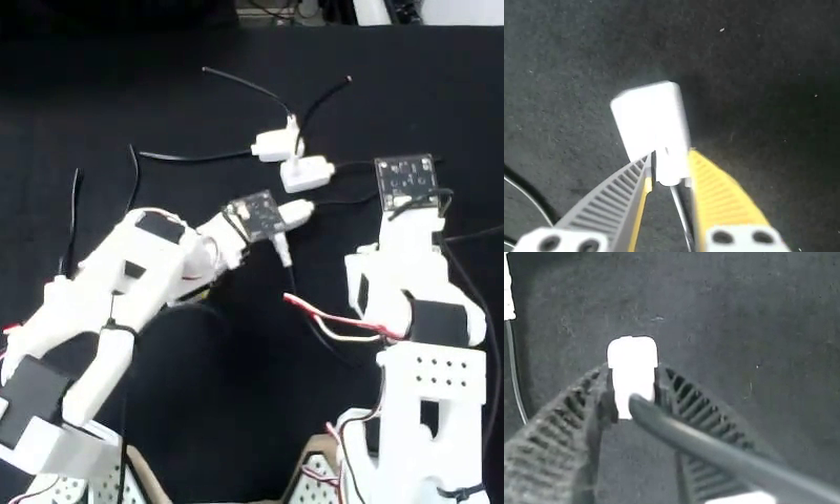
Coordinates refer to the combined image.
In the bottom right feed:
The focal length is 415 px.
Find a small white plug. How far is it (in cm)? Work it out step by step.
Position in the image: (630, 363)
Opposite edges: (612, 378), (654, 378)
Apparent size = 654 - 612 = 42 px
Actual size: about 1.3 cm
Distance = focal length * actual size / apparent size = 415 * 1.3 / 42 = 12.8 cm
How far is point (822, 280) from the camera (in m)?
0.224
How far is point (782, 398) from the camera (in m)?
0.214
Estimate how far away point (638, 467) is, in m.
0.202
